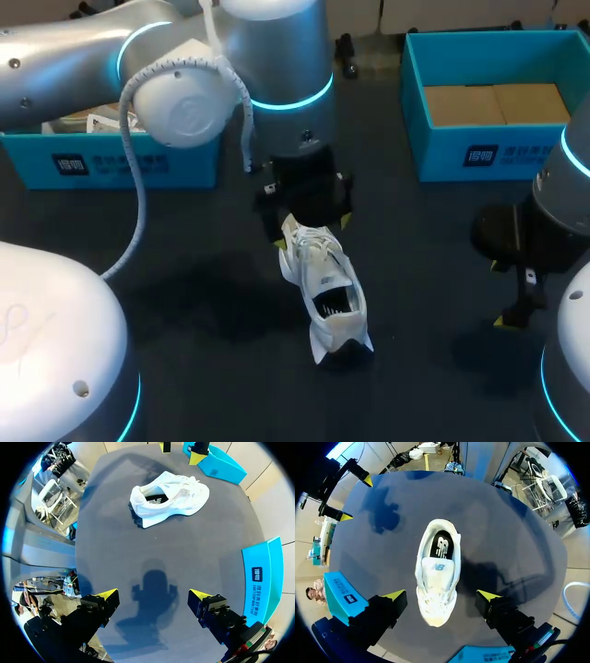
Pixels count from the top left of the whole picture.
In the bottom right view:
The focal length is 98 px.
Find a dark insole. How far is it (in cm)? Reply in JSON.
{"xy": [442, 547], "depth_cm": 24.1}
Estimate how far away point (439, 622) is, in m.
0.211
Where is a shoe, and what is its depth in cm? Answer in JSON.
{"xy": [436, 580], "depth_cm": 19.0}
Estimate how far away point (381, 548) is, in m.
0.310
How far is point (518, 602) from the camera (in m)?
0.248
